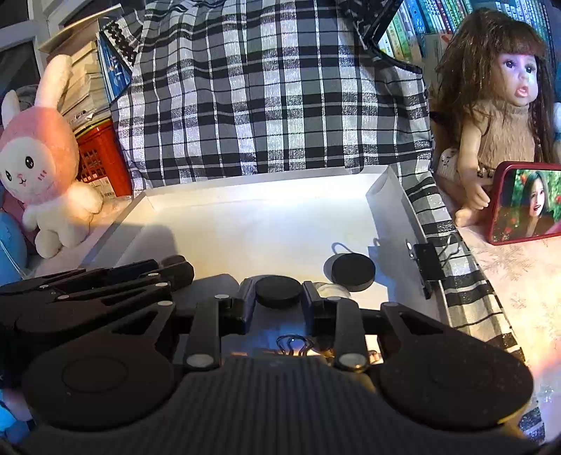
> Who is nearer to the camera, pixel <291, 244> or pixel <118, 291>?
Pixel <118, 291>.
> Who is nearer to the camera, the shallow white tray seen at <245, 195> or the black binder clip seen at <425, 261>?
The black binder clip.
> Who is nearer to the camera, the red crate seen at <102, 157> or pixel <340, 214>?
Pixel <340, 214>.
> Who is nearer to the camera, pixel <437, 79> or pixel <417, 78>?
Pixel <417, 78>.
> what is distance between the black binder clip seen at <425, 261> and the shallow white tray seen at <245, 195>
Give it in millimetres.
201 millimeters.
> How far would I have to move to get from pixel <417, 78> to the red crate seen at <102, 157> in a straight line (millimetres)?
454 millimeters.
> How far away does pixel <227, 223> sit from the point where this was shot (millimetres)?
271 millimeters.
